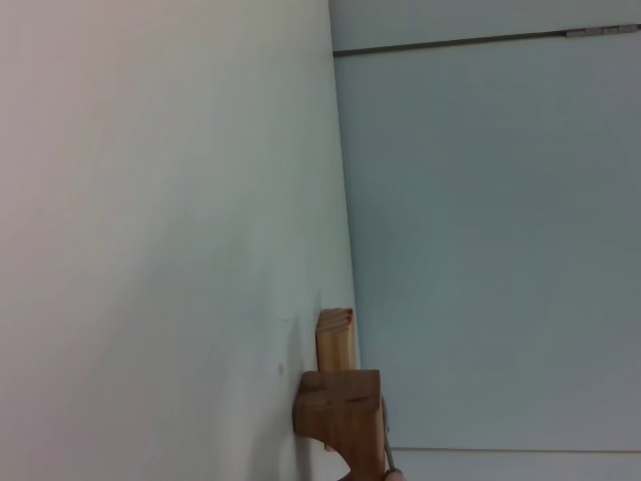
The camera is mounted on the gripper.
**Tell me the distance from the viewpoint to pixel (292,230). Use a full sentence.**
Pixel (292,230) has a depth from the camera of 23.0 cm.

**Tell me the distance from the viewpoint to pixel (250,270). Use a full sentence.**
Pixel (250,270) has a depth from the camera of 16.2 cm.

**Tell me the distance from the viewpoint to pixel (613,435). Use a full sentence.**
Pixel (613,435) has a depth from the camera of 57.9 cm.

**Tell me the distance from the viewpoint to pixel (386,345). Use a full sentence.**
Pixel (386,345) has a depth from the camera of 55.9 cm.

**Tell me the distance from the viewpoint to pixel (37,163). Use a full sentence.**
Pixel (37,163) has a depth from the camera of 6.8 cm.

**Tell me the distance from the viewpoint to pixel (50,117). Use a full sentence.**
Pixel (50,117) has a depth from the camera of 7.0 cm.

